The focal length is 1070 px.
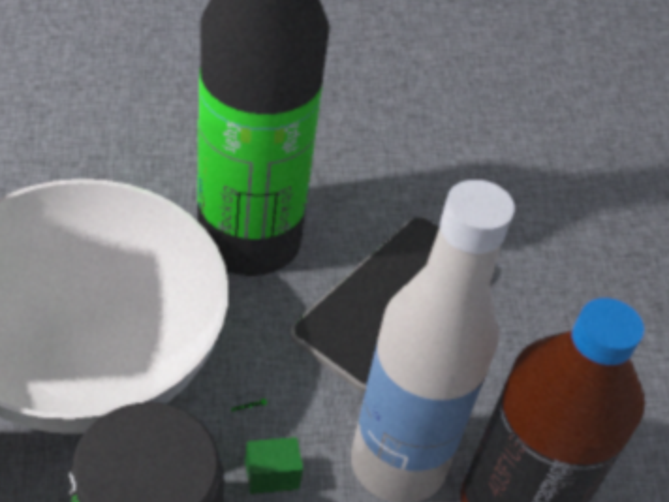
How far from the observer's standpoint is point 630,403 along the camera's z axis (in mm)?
540

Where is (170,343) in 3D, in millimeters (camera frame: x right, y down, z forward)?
(-107, 60, 691)

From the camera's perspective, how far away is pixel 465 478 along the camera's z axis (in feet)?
2.138

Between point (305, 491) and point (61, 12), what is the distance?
1.626 ft

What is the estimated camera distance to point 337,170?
82.8 cm

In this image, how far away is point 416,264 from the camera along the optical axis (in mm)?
764

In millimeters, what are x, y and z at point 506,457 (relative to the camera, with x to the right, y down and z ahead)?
(91, 110, 577)

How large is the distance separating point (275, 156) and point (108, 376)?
0.176 metres

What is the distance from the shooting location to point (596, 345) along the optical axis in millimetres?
511

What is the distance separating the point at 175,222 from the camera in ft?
2.274

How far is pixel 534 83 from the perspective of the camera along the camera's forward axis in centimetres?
92.0

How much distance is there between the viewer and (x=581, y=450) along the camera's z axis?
541 millimetres

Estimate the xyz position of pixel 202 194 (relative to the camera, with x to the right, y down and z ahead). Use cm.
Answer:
(-8.9, -3.8, 71.8)

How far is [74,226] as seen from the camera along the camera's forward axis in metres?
0.710

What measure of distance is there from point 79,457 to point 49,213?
0.716 ft
